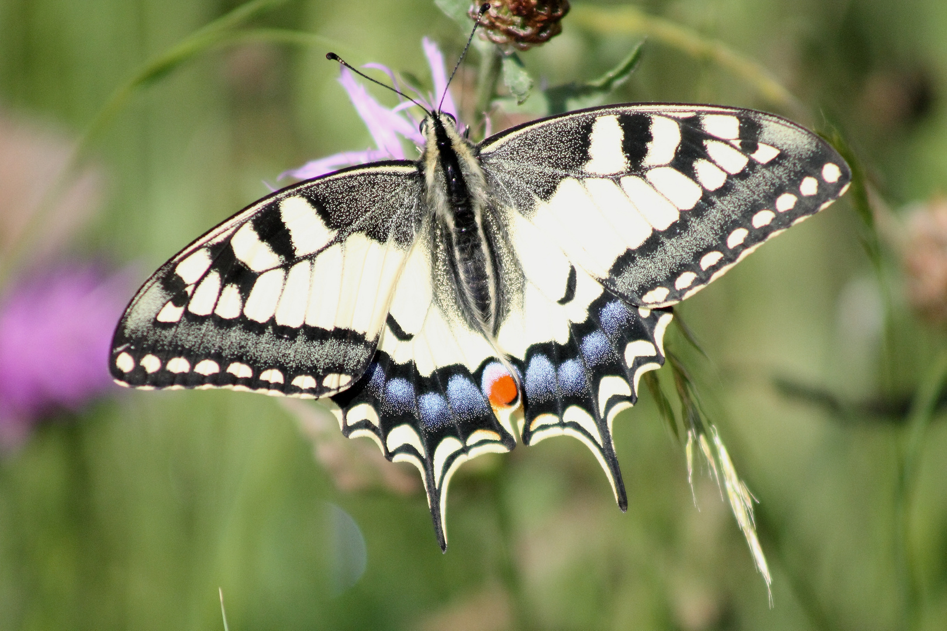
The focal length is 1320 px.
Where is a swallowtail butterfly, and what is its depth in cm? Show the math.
Position in the image: (479, 280)
Endpoints: (116, 377), (849, 178)
Apparent span = √((849 − 116)² + (377 − 178)²) = 760 px
Actual span ≈ 7.3 cm
Distance = focal length × actual span ÷ apparent span = 1320 × 7.3 ÷ 760 = 12.7 cm
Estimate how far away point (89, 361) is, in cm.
17.4
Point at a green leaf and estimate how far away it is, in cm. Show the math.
Position in the image: (594, 87)
Endpoints: (548, 110), (640, 59)
Apparent span = √((640 − 548)² + (110 − 59)²) = 105 px
Actual span ≈ 1.0 cm
Distance = focal length × actual span ÷ apparent span = 1320 × 1.0 ÷ 105 = 12.6 cm
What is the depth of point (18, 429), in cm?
16.8
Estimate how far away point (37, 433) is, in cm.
17.0
